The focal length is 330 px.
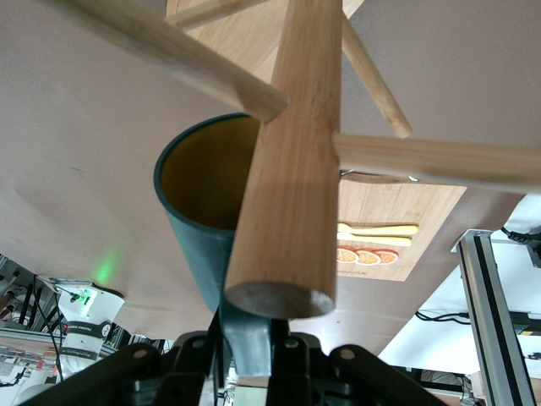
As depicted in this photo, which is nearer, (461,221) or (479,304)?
(479,304)

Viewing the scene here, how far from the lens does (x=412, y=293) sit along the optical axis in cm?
78.4

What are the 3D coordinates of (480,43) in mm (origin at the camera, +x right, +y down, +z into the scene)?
(190, -150, 298)

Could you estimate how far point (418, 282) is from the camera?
72.9cm

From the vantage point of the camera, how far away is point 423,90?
345 millimetres

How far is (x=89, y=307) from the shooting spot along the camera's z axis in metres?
1.034

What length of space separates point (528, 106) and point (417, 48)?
14.4 centimetres

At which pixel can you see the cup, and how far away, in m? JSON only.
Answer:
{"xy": [196, 190], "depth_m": 0.179}

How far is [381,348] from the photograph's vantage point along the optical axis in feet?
4.144

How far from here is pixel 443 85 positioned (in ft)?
1.104

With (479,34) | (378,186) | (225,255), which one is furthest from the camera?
(378,186)

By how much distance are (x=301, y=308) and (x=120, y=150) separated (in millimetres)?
491

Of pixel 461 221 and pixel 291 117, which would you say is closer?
pixel 291 117

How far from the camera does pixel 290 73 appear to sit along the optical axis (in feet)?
0.326

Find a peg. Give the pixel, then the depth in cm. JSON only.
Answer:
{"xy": [161, 44], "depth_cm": 6.6}

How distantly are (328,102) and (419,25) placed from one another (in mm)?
266

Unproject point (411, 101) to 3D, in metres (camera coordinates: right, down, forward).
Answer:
(0.151, -0.115, 0.356)

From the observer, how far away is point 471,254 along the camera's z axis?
1.717ft

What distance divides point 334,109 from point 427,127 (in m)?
0.337
